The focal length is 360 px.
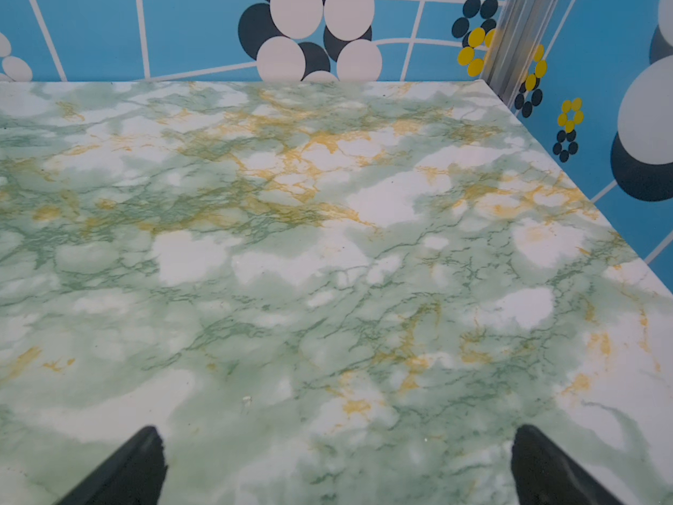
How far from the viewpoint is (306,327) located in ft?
0.66

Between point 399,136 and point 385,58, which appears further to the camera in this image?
point 385,58

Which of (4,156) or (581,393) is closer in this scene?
(581,393)

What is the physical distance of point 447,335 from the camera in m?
0.20

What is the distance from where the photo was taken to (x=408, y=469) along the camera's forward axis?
0.530ft

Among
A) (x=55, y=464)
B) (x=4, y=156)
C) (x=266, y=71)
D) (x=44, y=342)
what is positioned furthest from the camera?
(x=266, y=71)

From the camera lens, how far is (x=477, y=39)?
43.8cm

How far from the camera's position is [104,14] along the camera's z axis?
1.116ft

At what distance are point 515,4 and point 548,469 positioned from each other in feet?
1.55

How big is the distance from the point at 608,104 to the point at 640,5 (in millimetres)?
76

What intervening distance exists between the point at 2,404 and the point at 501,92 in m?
0.53

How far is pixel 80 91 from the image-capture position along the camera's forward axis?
32.6cm

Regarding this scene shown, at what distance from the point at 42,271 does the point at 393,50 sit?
0.40m

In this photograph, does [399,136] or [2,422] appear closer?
[2,422]

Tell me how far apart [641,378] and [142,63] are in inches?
19.03

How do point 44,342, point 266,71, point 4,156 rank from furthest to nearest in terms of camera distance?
point 266,71, point 4,156, point 44,342

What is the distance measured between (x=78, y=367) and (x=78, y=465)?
0.04 meters

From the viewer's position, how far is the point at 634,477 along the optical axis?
0.17m

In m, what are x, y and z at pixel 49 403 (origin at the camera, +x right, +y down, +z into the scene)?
(-0.130, 0.064, 0.162)

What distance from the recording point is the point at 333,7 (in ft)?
1.25

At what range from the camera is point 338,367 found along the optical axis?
18.7cm

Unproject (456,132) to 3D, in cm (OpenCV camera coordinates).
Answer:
(11.4, -10.8, 34.7)

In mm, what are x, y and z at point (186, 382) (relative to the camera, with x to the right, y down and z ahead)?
(-72, 58, 174)
